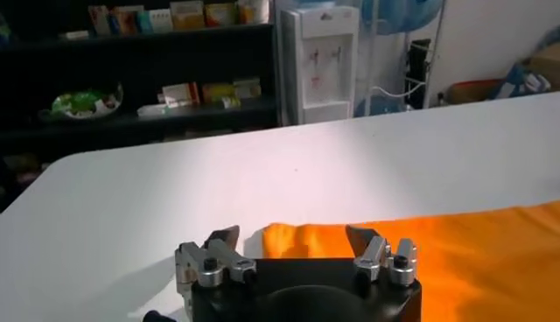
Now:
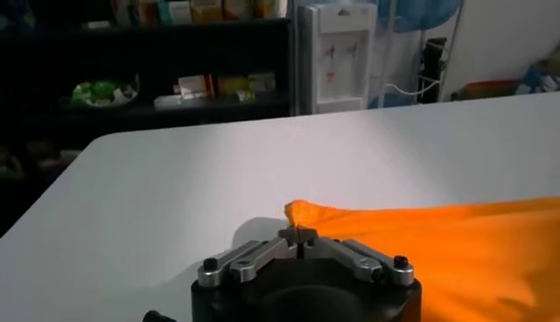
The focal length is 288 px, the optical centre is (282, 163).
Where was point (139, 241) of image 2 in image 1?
[87, 279]
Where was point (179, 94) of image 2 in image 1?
[164, 102]
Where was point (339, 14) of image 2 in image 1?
[322, 18]
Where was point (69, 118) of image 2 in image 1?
[49, 131]
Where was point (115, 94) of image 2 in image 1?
[96, 105]
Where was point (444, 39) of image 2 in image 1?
[429, 41]
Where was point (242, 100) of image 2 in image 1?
[228, 107]
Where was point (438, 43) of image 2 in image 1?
[423, 44]
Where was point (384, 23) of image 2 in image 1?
[367, 26]
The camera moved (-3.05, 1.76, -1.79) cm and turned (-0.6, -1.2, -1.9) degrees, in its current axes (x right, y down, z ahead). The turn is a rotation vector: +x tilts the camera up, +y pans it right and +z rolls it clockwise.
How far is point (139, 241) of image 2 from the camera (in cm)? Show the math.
Same point in image 1: (87, 279)
Lens distortion: small
Without the rotation = (87, 279) rotated by (0.6, 1.2, 1.9) degrees = (93, 268)
Shift in x = 93 − 139 = -46 px
Pixels from centre = 93 − 282 = -189 px
Depth = (focal length × move right − pixels from centre × move ahead) ÷ shift = (288 × (-3.05) − (-189) × (-1.79)) ÷ (-46) = (-878.4 − 338.31) ÷ (-46) = -1216.71 ÷ (-46) = 26.5 cm
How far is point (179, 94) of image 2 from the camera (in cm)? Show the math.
Same point in image 1: (164, 102)
Lens distortion: small
Without the rotation = (164, 102) rotated by (0.6, 1.2, 1.9) degrees = (173, 96)
Shift in x = 173 − 179 = -6 px, too small to triangulate
Depth ≈ 158.3 cm
